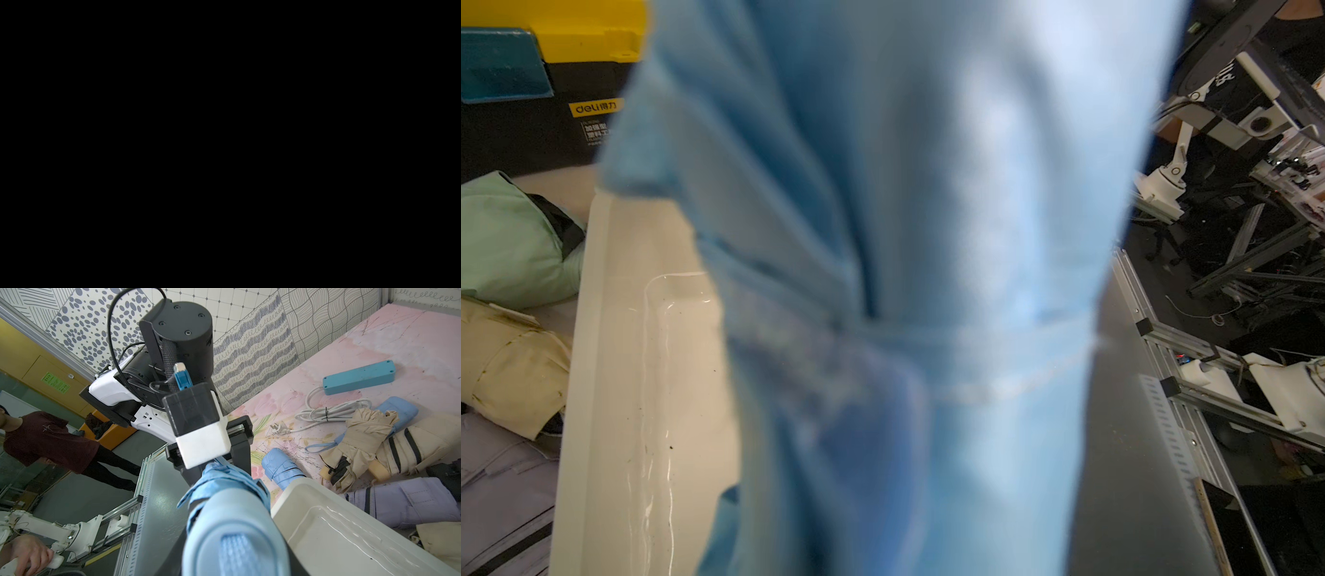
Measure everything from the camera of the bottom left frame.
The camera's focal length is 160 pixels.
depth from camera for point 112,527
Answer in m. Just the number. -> 0.744
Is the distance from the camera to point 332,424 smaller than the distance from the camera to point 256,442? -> Yes.
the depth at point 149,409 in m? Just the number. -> 0.438
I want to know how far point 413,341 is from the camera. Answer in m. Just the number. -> 0.448
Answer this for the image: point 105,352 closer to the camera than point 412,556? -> No.
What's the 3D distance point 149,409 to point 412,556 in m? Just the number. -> 0.531
